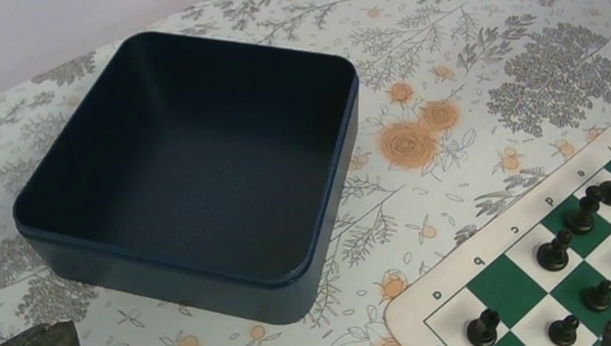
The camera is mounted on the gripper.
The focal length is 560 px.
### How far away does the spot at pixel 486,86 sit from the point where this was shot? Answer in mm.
~457 millimetres.

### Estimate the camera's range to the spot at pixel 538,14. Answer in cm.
~51.0 centimetres.

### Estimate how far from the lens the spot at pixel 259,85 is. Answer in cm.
~43.5 centimetres.

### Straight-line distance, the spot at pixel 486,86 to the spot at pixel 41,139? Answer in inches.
~14.3 inches.

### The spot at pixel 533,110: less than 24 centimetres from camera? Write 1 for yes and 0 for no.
0

